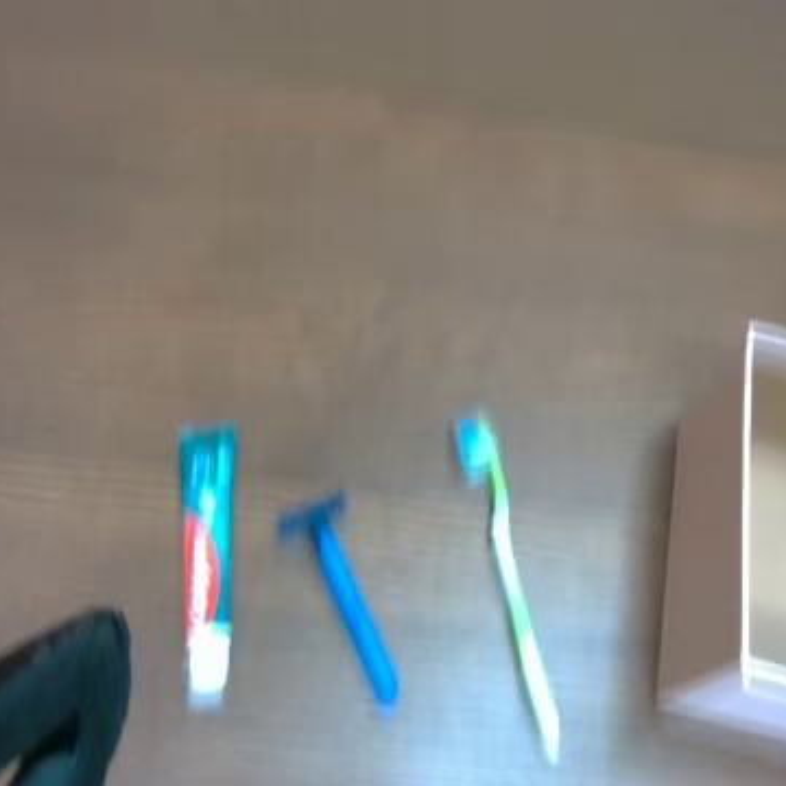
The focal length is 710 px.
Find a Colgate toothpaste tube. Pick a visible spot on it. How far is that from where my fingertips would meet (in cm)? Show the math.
Where the fingertips would meet: at (472, 645), depth ~ 9.5 cm
Colgate toothpaste tube: at (204, 439), depth ~ 41.5 cm
Ahead = object depth - fingertip depth = 41.5 - 9.5 = 32.0 cm
Right of the fingertips ~ -16.1 cm
Down from the fingertips ~ -0.7 cm
Distance = sqrt(ahead**2 + right**2 + down**2) = sqrt(32.0**2 + (-16.1)**2 + (-0.7)**2) = 35.8 cm
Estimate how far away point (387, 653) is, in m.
0.370
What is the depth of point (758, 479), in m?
0.461
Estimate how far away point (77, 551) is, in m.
0.375
